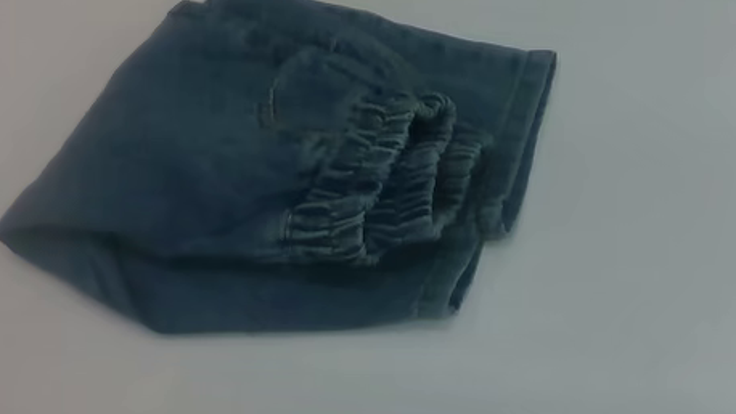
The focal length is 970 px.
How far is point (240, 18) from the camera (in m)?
0.675
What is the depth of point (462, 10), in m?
0.745
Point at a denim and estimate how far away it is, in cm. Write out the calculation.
Position in the image: (293, 164)
Endpoints: (80, 123), (510, 230)
Span in the image = sqrt((510 - 80)^2 + (230 - 123)^2) = 443 px
Physical span ≈ 27.0 cm
Depth = focal length * physical span / span in the image = 970 * 27.0 / 443 = 59.1 cm
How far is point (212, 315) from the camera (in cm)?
54.5
